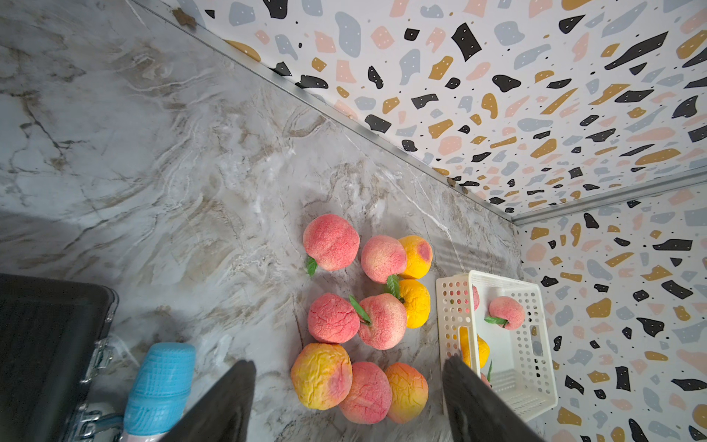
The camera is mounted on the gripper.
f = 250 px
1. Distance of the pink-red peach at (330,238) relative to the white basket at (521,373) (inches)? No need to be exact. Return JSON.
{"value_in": 25}
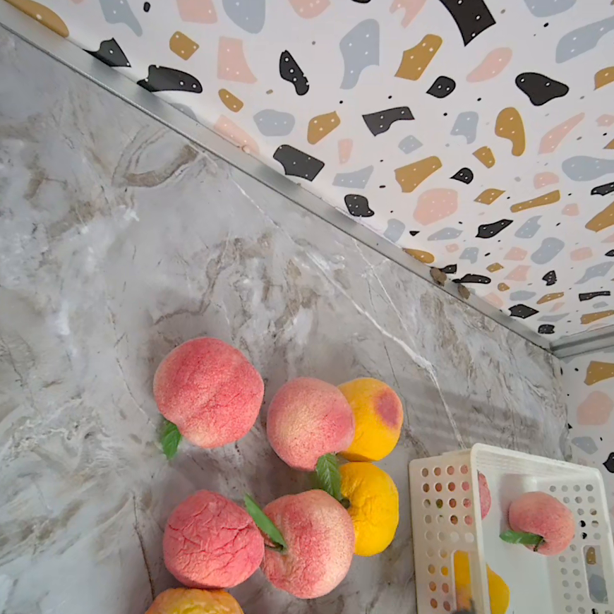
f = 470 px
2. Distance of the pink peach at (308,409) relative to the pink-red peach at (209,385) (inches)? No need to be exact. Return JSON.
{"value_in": 4}
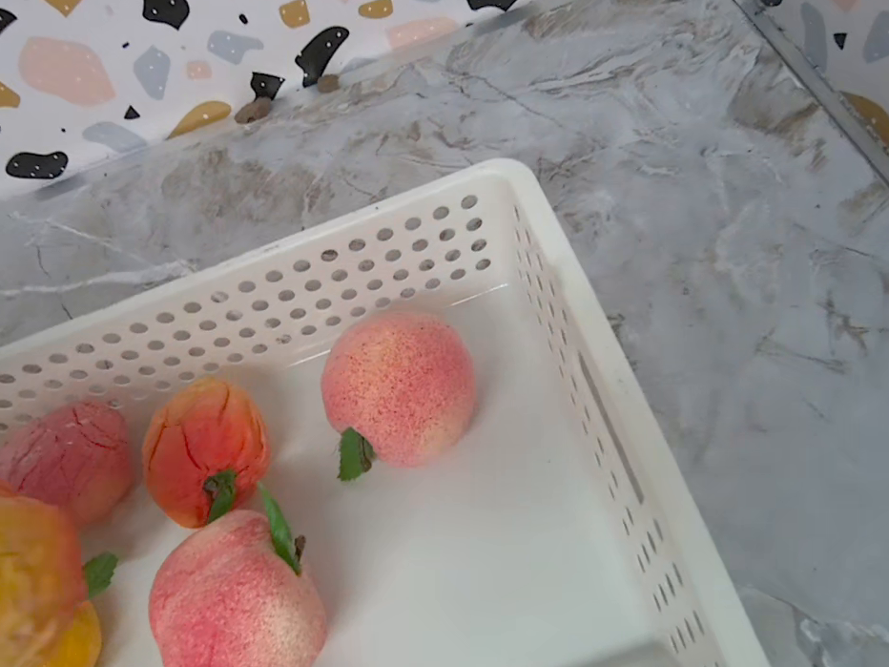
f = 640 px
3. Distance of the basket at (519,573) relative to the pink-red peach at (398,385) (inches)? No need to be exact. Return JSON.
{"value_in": 4}
